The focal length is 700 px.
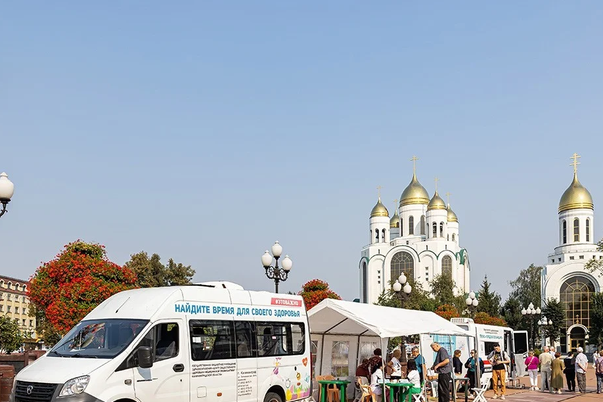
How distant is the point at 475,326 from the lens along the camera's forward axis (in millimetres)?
29954

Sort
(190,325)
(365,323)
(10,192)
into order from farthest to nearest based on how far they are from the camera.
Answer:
(365,323) > (10,192) > (190,325)

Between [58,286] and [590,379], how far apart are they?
28.5 metres

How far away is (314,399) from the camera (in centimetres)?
1793

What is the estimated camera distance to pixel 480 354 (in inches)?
1167

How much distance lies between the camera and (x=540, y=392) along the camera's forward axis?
25191 mm

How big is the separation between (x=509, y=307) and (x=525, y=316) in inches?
96.0

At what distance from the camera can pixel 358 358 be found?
64.8 ft

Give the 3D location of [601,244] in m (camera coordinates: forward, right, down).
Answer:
(61.65, 26.14, 3.84)

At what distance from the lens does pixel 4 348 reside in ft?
106

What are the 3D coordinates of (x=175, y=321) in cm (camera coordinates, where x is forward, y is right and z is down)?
(1173, -214, 204)

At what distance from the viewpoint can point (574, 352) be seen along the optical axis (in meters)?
28.6

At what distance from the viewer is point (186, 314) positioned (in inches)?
472

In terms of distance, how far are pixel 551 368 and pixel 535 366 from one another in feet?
4.10

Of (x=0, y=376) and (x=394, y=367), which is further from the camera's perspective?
(x=394, y=367)

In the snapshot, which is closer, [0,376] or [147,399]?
[147,399]

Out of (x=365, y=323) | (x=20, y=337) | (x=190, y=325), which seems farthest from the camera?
(x=20, y=337)

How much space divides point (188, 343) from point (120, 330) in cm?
122

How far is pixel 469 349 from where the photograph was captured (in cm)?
2705

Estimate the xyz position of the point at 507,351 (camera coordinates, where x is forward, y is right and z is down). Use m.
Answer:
(34.62, 10.16, 7.43)

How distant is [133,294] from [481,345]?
859 inches

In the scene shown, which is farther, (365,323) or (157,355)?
(365,323)

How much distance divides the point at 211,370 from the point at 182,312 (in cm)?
121
